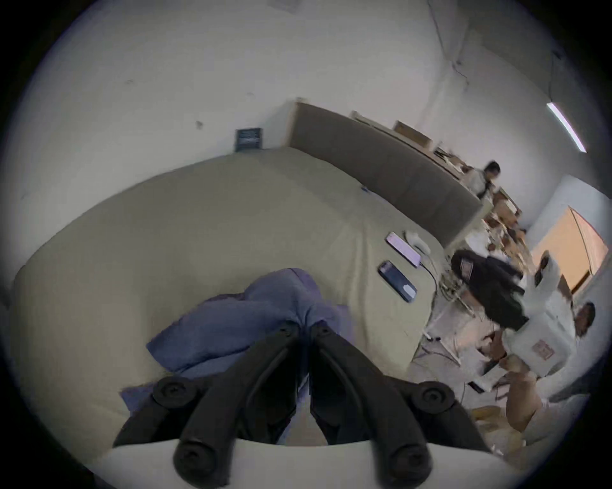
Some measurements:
3D dist the spot at pixel (192, 236) to the spot at pixel (400, 226) ... 78 cm
depth excess of the spot at pixel (409, 297) over the spot at pixel (242, 378) ... 44 cm
range to the spot at pixel (377, 101) ... 155 cm
sensor-to-spot at pixel (395, 274) distance ... 54 cm
farther from lens, the spot at pixel (192, 236) or the spot at pixel (454, 334) ... the spot at pixel (454, 334)
camera range to the spot at pixel (400, 226) ... 72 cm
the spot at pixel (395, 274) → the spot at pixel (377, 101) length ... 210 cm
